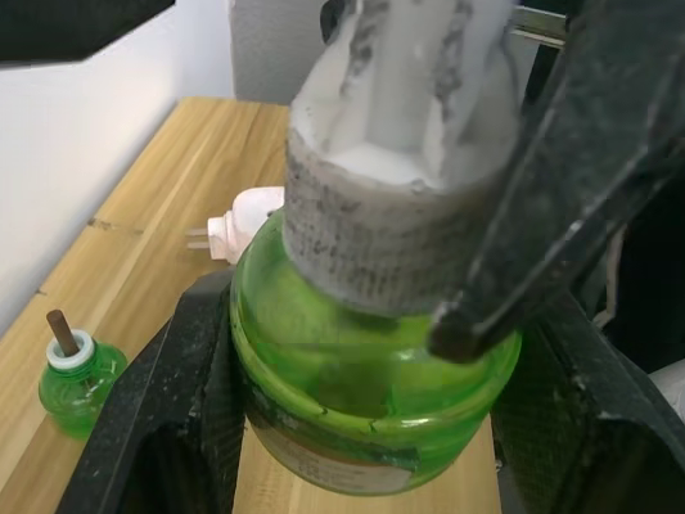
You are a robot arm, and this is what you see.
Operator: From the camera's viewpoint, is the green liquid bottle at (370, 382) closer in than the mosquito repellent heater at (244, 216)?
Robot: yes
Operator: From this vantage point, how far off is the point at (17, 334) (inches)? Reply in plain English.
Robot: In this image, the depth of the point at (17, 334) is roughly 11 in.
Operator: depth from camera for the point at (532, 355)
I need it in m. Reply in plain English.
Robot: The distance between the lens and the point at (532, 355) is 0.07 m.
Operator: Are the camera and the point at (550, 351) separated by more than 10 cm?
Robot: no
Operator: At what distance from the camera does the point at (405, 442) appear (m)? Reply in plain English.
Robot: The point at (405, 442) lies at roughly 0.06 m from the camera.
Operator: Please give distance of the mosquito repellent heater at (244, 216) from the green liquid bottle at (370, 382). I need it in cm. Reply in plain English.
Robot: The direct distance between the mosquito repellent heater at (244, 216) and the green liquid bottle at (370, 382) works out to 29 cm.
